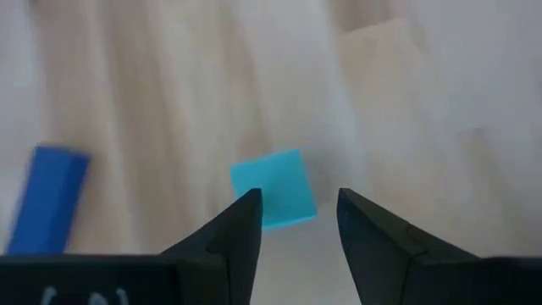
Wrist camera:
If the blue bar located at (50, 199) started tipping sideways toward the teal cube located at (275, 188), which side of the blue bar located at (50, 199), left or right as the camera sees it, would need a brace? right
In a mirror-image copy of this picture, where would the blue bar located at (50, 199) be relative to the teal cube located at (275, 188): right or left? right
